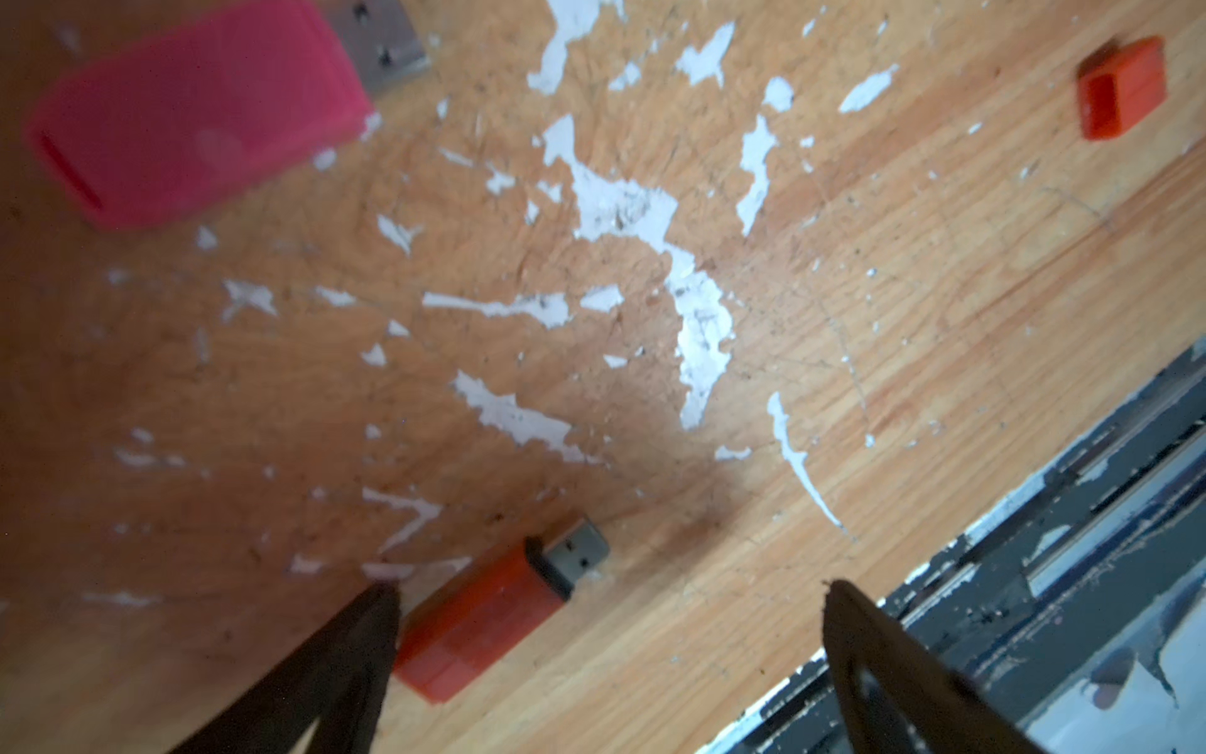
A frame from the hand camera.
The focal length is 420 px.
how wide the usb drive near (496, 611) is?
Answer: Somewhere near 1.8 cm.
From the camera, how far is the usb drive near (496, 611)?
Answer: Looks like 9.8 cm.
